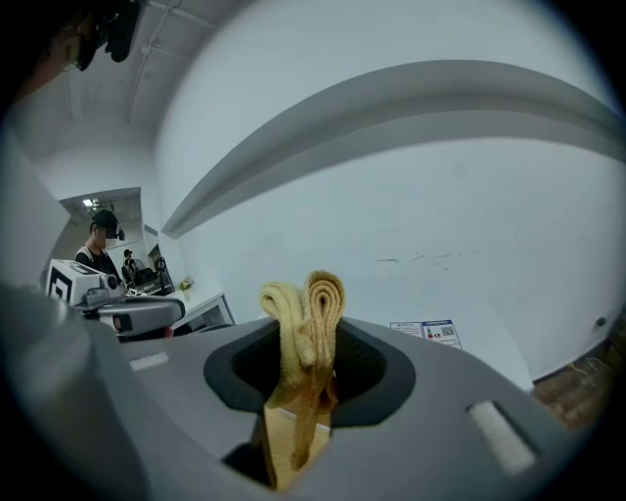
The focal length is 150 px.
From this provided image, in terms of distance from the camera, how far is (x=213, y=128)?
50.2 centimetres

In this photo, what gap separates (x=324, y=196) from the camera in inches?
20.44

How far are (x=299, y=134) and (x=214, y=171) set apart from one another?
437 mm

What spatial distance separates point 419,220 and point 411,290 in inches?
9.19

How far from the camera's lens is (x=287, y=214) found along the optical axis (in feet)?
2.019

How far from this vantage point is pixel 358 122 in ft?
1.302

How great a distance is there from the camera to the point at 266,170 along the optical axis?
61.7cm

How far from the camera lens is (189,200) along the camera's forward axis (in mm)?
815

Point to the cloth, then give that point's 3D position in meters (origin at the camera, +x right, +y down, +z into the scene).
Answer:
(308,313), at (-0.002, 0.039, 0.081)

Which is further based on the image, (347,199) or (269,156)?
(269,156)

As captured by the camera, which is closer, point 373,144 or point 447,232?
point 447,232

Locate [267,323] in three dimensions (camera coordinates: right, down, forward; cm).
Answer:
(-2.8, 4.8, 8.5)

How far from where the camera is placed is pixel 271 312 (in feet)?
0.306

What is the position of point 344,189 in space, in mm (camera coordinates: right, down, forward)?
(112, -197, 479)

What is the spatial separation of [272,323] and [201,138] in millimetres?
955

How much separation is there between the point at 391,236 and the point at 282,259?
0.475 metres

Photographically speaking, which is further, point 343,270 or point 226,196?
point 226,196

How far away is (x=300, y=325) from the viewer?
82mm
